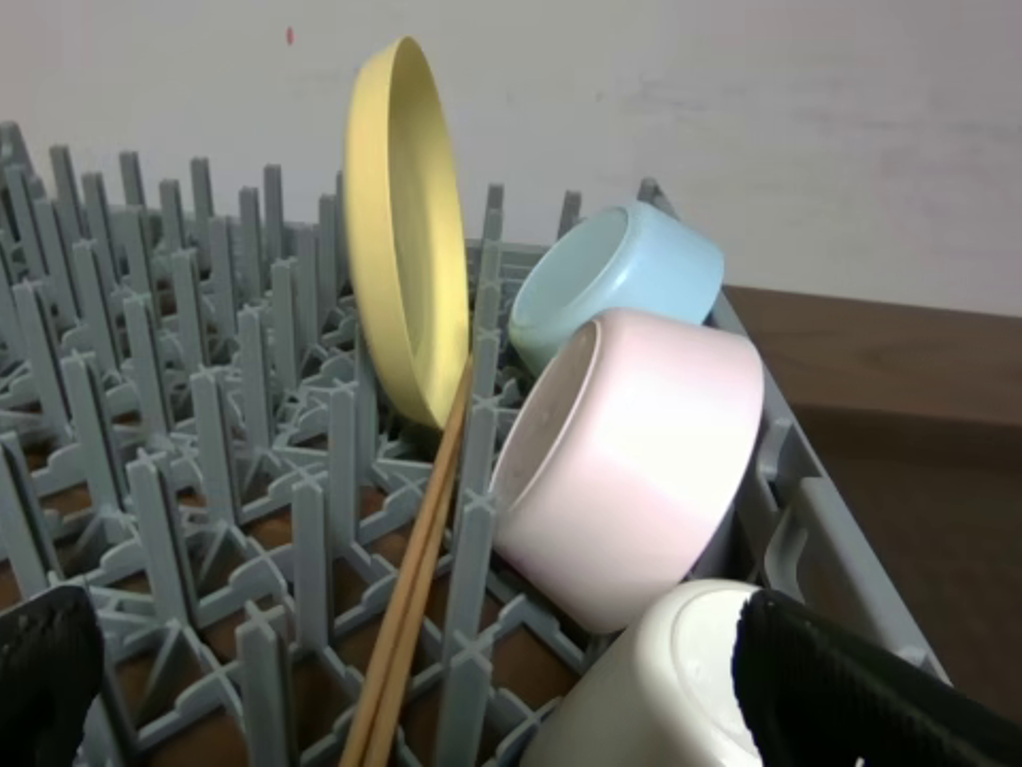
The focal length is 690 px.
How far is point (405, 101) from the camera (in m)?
0.345
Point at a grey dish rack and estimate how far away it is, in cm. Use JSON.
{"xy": [43, 373], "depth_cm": 34.2}
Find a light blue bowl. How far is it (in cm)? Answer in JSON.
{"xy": [633, 263], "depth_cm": 31.8}
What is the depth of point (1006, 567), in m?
0.324
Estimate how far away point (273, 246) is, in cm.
53.5
